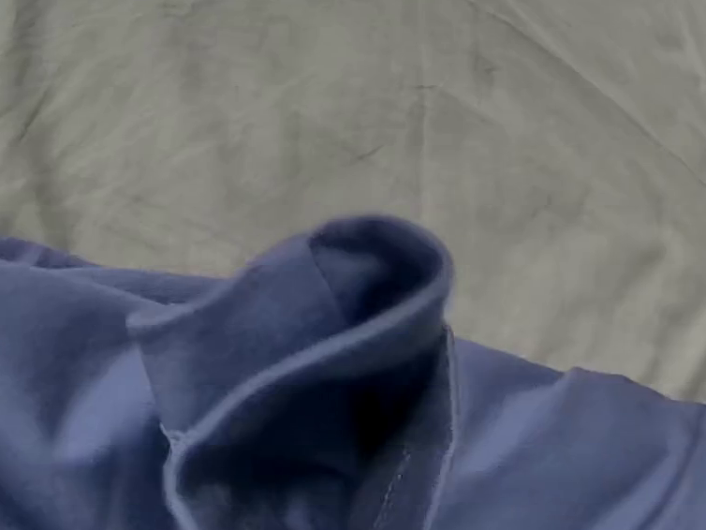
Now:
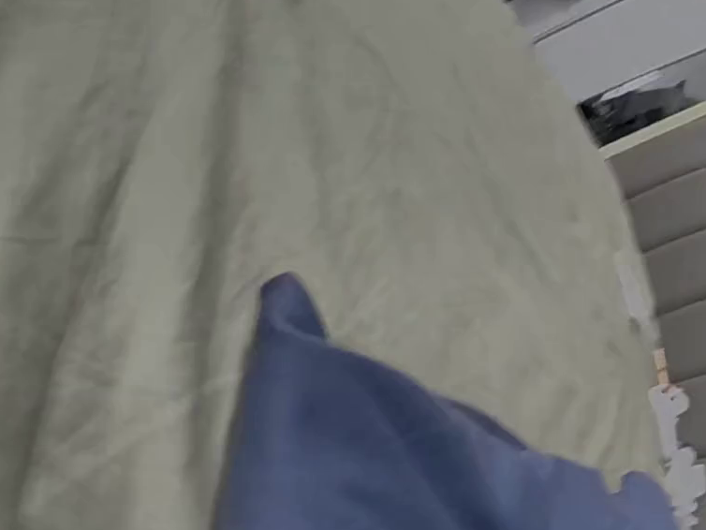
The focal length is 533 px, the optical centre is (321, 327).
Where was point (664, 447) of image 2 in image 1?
out of view
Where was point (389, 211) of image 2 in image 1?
[161, 25]
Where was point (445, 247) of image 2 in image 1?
[300, 55]
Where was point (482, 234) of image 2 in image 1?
[419, 37]
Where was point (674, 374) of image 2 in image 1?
out of view
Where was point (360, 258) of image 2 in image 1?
[64, 94]
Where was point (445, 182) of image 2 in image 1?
out of view
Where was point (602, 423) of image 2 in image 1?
out of view
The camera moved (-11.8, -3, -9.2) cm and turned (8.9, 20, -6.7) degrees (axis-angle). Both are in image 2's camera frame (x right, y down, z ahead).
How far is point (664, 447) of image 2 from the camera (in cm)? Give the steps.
In image 1: out of view, so can't triangulate
Depth by eye ≈ 72.1 cm
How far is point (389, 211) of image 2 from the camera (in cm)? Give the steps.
In image 1: (161, 25)
Lens distortion: too large to triangulate
Depth by eye ≈ 22.5 cm
